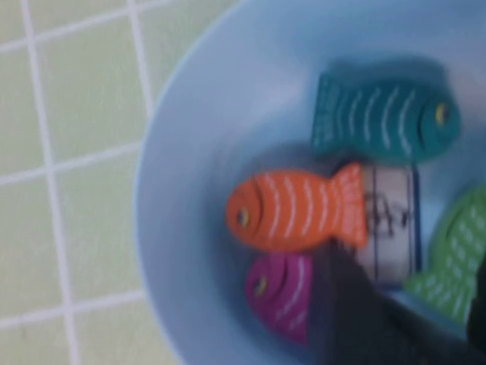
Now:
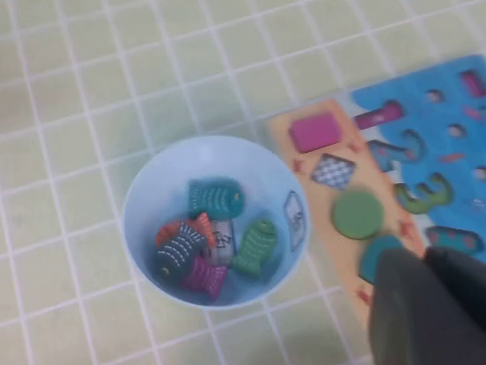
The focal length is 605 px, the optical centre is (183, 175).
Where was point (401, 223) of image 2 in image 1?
out of view
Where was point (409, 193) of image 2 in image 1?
out of view
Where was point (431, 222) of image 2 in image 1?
out of view
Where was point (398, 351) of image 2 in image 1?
on the gripper
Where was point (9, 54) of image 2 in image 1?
out of view
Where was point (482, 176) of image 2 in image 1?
out of view
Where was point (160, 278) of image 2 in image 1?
[229, 309]
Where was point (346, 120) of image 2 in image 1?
out of view
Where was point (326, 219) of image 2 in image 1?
out of view
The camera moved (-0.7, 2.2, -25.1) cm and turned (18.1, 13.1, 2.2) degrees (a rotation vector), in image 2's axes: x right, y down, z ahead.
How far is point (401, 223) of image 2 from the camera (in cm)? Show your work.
Same point in image 1: out of view, so can't triangulate
Depth by eye ≈ 43.4 cm
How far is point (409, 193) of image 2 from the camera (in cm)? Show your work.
Same point in image 1: out of view, so can't triangulate
Depth by eye ≈ 44.5 cm
